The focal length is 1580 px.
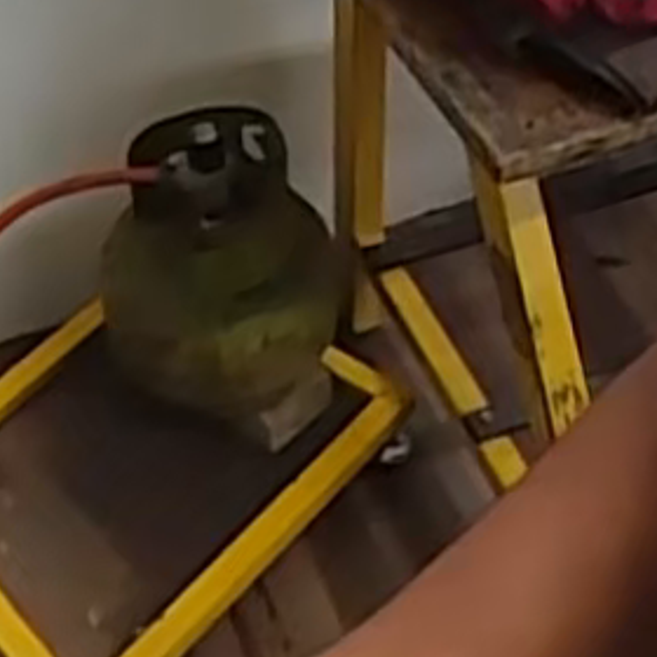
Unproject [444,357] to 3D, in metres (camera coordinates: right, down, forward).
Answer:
(0.129, 0.032, 1.765)

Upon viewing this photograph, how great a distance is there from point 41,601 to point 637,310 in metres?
0.882

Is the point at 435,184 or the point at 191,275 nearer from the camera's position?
the point at 191,275

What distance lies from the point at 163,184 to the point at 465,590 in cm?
128.7

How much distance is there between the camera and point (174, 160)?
1.617 metres

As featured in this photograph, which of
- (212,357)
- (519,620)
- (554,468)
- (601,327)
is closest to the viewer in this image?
(519,620)

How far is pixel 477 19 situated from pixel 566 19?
5.9cm

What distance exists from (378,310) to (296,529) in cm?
40.3

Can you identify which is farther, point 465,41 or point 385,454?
point 385,454

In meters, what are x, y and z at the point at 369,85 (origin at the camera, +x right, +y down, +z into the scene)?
(0.051, -0.304, 1.969)

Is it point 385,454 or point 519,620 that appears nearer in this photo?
point 519,620

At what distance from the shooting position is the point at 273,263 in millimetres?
1647

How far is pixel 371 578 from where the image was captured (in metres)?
1.881

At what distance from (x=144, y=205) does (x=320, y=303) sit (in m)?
0.221

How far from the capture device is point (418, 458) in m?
1.924

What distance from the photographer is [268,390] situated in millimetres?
1669

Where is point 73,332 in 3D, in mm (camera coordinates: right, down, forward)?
(-296, 4, 1832)

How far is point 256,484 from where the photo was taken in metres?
1.786

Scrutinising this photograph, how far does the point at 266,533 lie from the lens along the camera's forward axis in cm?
169.1

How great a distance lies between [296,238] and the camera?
168.0 centimetres

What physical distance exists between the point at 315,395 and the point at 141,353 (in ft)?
0.843

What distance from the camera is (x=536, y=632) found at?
371 millimetres

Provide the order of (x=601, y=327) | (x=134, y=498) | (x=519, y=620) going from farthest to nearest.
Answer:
(x=601, y=327), (x=134, y=498), (x=519, y=620)
